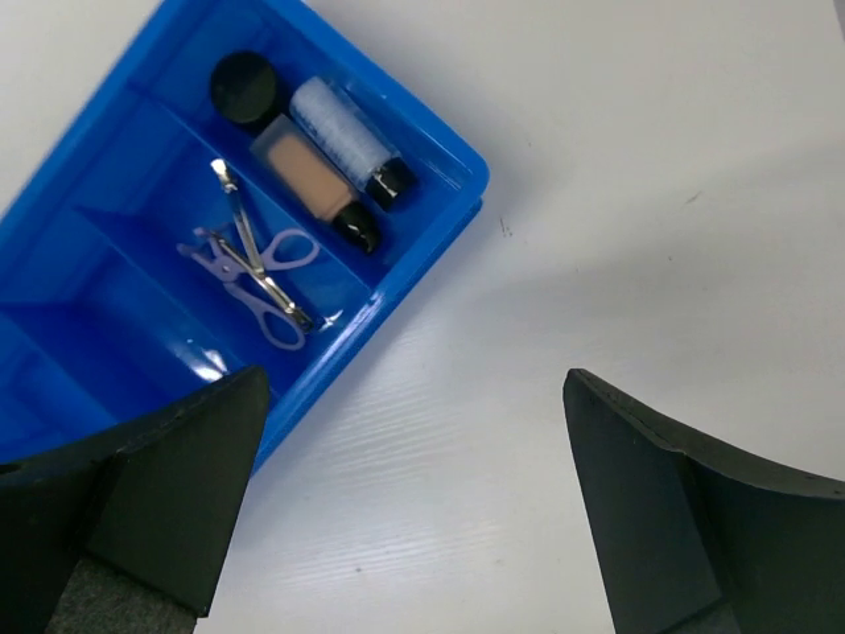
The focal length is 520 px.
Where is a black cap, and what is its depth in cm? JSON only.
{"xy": [355, 226], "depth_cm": 32.1}
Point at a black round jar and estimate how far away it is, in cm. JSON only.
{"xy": [243, 86], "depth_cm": 31.9}
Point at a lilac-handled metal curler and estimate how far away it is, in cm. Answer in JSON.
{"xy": [285, 337], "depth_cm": 35.2}
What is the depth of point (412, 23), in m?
0.342
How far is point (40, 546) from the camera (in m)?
0.065
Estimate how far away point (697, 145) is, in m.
0.328
